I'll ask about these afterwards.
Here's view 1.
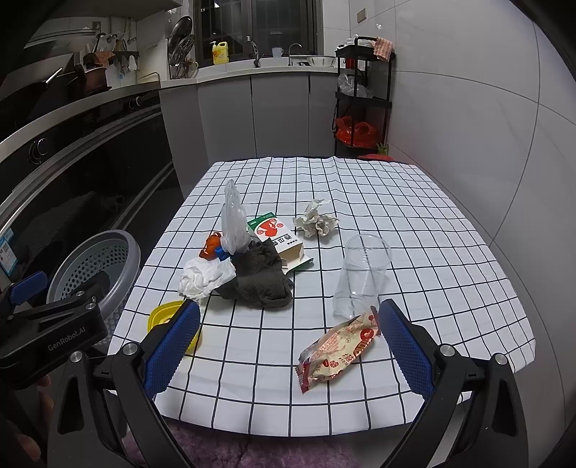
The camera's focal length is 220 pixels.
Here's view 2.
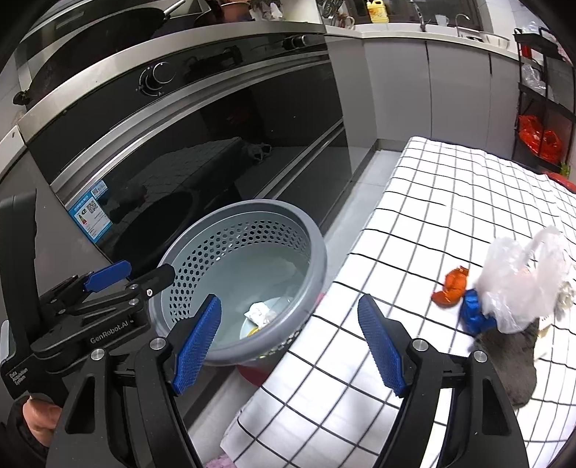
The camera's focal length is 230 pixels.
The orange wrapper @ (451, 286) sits 18 cm from the camera.
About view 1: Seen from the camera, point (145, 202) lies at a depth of 72 cm.
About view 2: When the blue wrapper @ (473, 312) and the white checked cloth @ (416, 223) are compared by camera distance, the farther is the white checked cloth.
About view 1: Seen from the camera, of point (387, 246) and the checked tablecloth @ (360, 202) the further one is the checked tablecloth @ (360, 202).
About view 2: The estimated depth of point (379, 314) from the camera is 9 cm.
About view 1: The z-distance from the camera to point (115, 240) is 39 cm.
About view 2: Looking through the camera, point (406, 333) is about 8 cm away.
